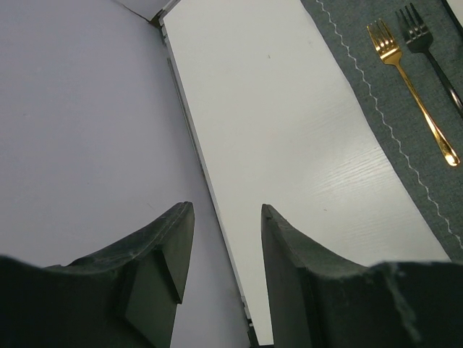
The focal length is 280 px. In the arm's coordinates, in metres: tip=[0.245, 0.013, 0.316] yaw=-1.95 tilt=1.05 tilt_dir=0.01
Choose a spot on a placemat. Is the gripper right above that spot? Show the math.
Placemat: at (432, 185)
Going straight down, the gripper lands at: (353, 196)
Error right in the image ≈ 0.095 m
Error up in the image ≈ 0.015 m
Image right, in the arm's axes = (cos(yaw), sin(yaw)) = (cos(-1.95), sin(-1.95)) = (-0.370, -0.929)
Image up, in the arm's axes = (-sin(yaw), cos(yaw)) = (0.929, -0.370)
Move = error right × image right + error up × image up = 0.095 × (-0.370, -0.929) + 0.015 × (0.929, -0.370) = (-0.021, -0.094) m
Target = tip + move = (0.245, 0.013) + (-0.021, -0.094) = (0.224, -0.081) m
Distance to move = √((-0.021)² + (-0.094)²) = 0.096 m
Lined up (within 0.02 m)? 0.096 ≥ 0.02, so no
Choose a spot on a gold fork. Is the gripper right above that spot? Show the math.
Gold fork: at (386, 46)
Going straight down, the gripper lands at: (353, 196)
Error right in the image ≈ 0.047 m
Error up in the image ≈ 0.202 m
Image right, in the arm's axes = (cos(yaw), sin(yaw)) = (cos(-1.95), sin(-1.95)) = (-0.370, -0.929)
Image up, in the arm's axes = (-sin(yaw), cos(yaw)) = (0.929, -0.370)
Move = error right × image right + error up × image up = 0.047 × (-0.370, -0.929) + 0.202 × (0.929, -0.370) = (0.170, -0.118) m
Target = tip + move = (0.245, 0.013) + (0.170, -0.118) = (0.415, -0.105) m
Distance to move = √(0.170² + (-0.118)²) = 0.207 m
Lined up (within 0.02 m)? 0.207 ≥ 0.02, so no
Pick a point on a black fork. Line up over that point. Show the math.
Black fork: at (418, 38)
Going straight down, the gripper lands at: (353, 196)
Error right in the image ≈ 0.083 m
Error up in the image ≈ 0.201 m
Image right, in the arm's axes = (cos(yaw), sin(yaw)) = (cos(-1.95), sin(-1.95)) = (-0.370, -0.929)
Image up, in the arm's axes = (-sin(yaw), cos(yaw)) = (0.929, -0.370)
Move = error right × image right + error up × image up = 0.083 × (-0.370, -0.929) + 0.201 × (0.929, -0.370) = (0.156, -0.151) m
Target = tip + move = (0.245, 0.013) + (0.156, -0.151) = (0.401, -0.138) m
Distance to move = √(0.156² + (-0.151)²) = 0.217 m
Lined up before moving (within 0.02 m)? 0.217 ≥ 0.02, so no
